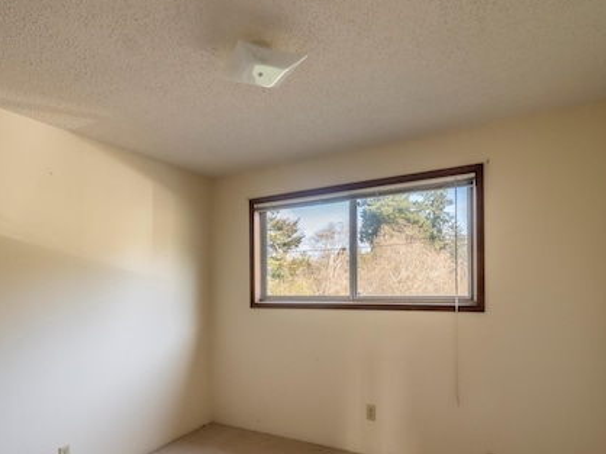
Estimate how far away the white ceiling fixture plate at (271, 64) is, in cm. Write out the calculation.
Opposite edges: (231, 51), (297, 67)
True size ≈ 28.1 cm
Size in pixels = √((297 − 231)² + (67 − 51)²) = 68 px
Focal length ≈ 370 px
Depth = focal length × true size ÷ size in pixels = 370 × 28.1 ÷ 68 = 152.9 cm
